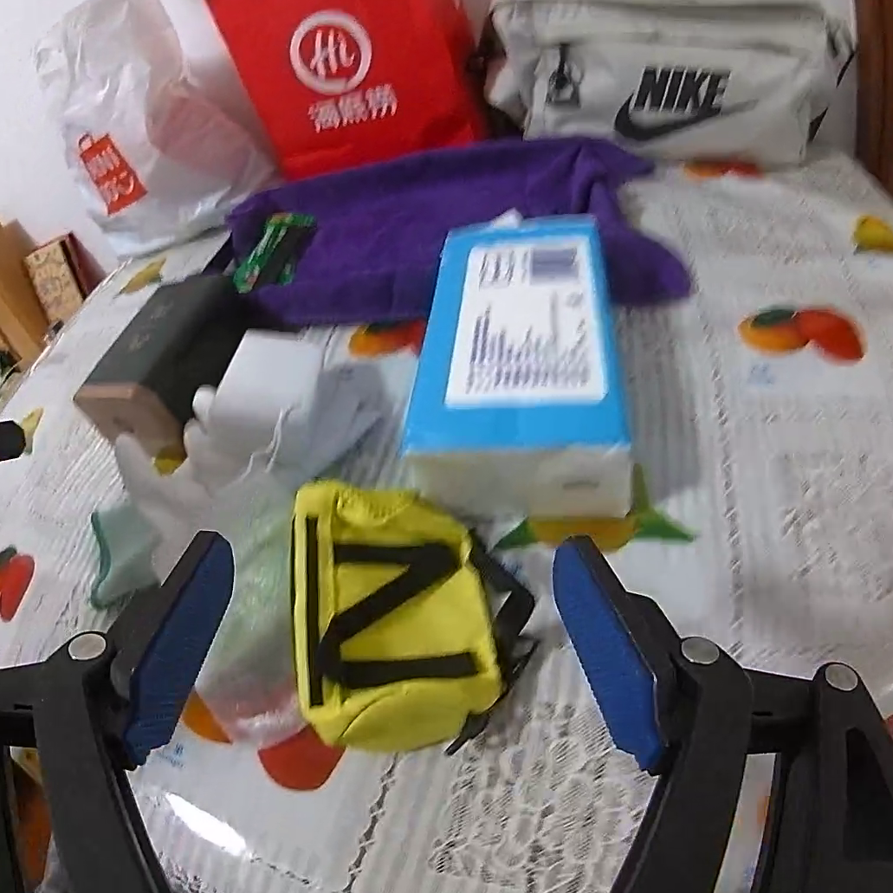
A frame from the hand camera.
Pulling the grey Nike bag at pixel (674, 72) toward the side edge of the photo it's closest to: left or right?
Right.

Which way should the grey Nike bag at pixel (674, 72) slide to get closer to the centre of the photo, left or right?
Left.

